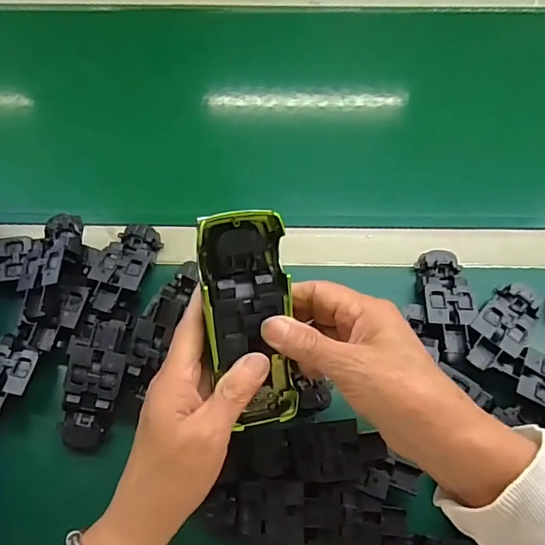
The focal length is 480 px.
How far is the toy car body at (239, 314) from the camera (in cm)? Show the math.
Opposite edges: (237, 211), (260, 424)
Real span ≈ 13.3 cm
Span in the image = √((260 − 237)² + (424 − 211)²) = 214 px
Depth = focal length × real span / span in the image = 480 × 13.3 / 214 = 29.8 cm
